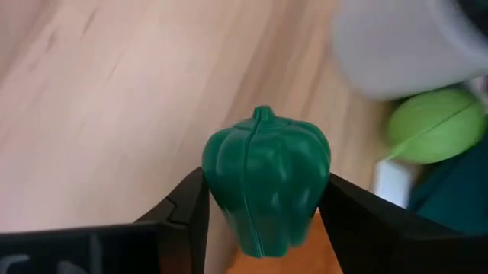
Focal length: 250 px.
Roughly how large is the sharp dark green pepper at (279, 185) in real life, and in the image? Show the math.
Physical size ≈ 5.2 cm
Edge pixels: (244, 120), (306, 235)
Apparent size = √((306 - 244)² + (235 - 120)²) = 131 px
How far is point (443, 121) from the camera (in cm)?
16.5
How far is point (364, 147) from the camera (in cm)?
19.4
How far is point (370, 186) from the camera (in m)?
0.191
